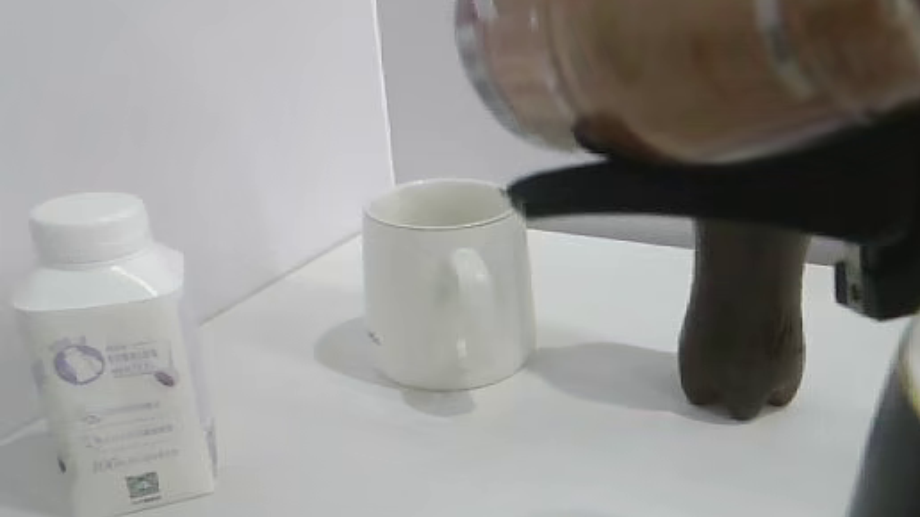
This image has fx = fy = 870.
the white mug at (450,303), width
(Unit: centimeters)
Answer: 8.3 centimeters.
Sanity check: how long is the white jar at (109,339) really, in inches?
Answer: 4.9 inches.
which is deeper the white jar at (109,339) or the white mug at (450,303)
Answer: The white mug.
